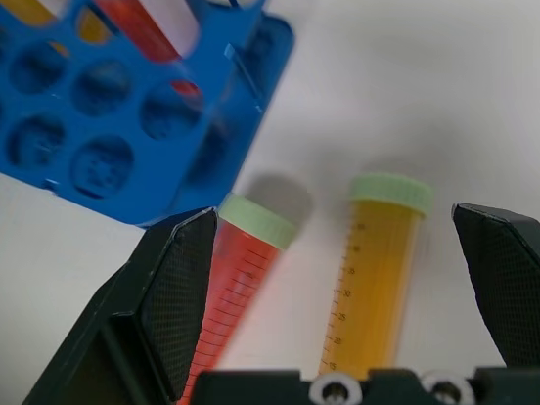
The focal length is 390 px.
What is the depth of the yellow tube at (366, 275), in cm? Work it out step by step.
Real size ~ 2.7 cm
Edge pixels: (341, 271), (408, 283)
Size in pixels = sqrt((408 - 341)**2 + (283 - 271)**2) = 68 px
Distance from the camera = focal length * real size / size in pixels = 390 * 2.7 / 68 = 15.5 cm
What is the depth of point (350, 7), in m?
0.202
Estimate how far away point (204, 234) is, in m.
0.095
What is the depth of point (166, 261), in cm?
7.1
